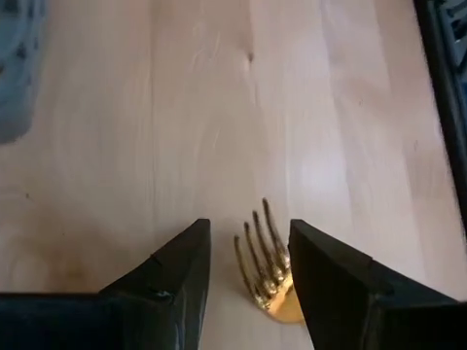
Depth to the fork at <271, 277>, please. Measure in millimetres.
about 114 millimetres
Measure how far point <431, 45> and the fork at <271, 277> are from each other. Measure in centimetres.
about 20.3 centimetres
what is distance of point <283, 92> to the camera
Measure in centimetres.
about 14.0 centimetres
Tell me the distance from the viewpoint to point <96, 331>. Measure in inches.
about 1.3 inches
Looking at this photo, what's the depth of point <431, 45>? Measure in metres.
about 0.222 metres
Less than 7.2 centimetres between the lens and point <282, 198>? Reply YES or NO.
NO
